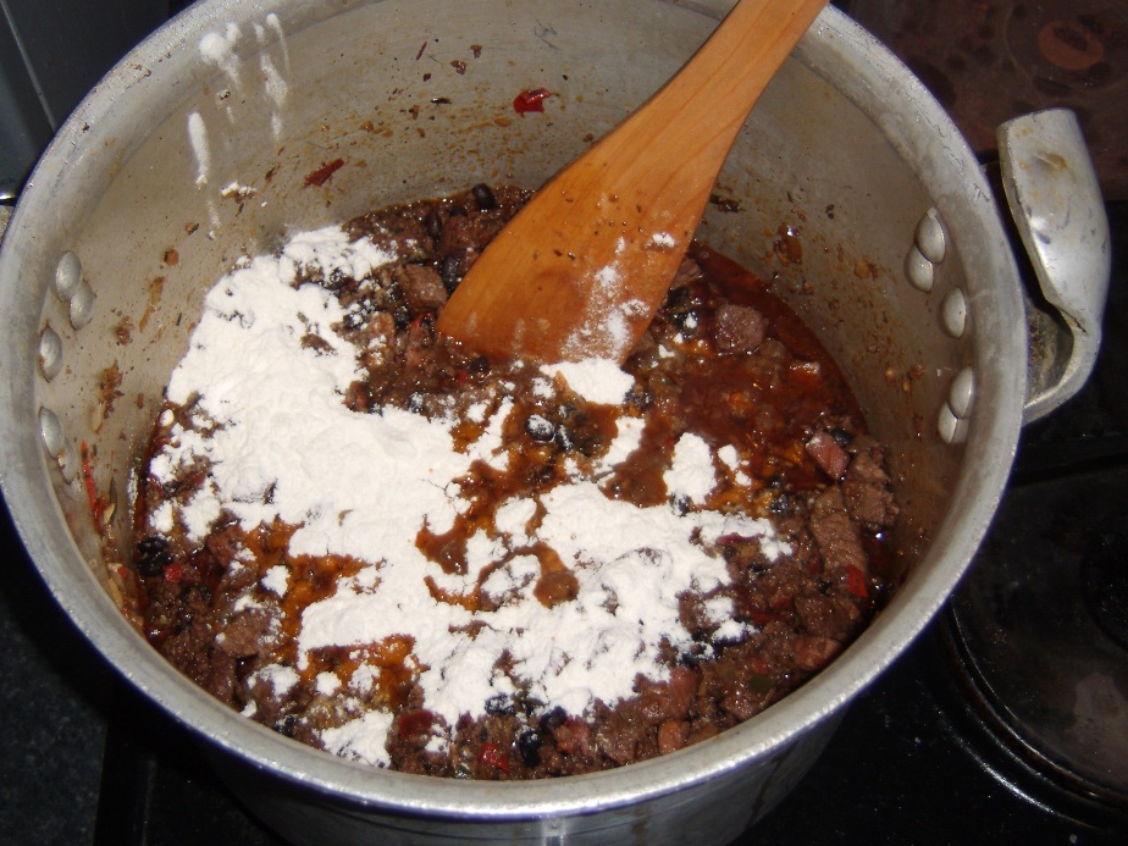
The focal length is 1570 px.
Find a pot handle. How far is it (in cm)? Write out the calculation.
Pixel: (1059, 250)
Endpoints: (1048, 111), (1068, 398)
Size in the image = √((1068 − 1048)² + (398 − 111)²) = 288 px
Real size ≈ 7.8 cm
Distance = focal length × real size ÷ size in the image = 1570 × 7.8 ÷ 288 = 42.5 cm
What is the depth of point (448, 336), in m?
0.58
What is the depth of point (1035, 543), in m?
0.54
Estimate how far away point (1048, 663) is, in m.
0.52
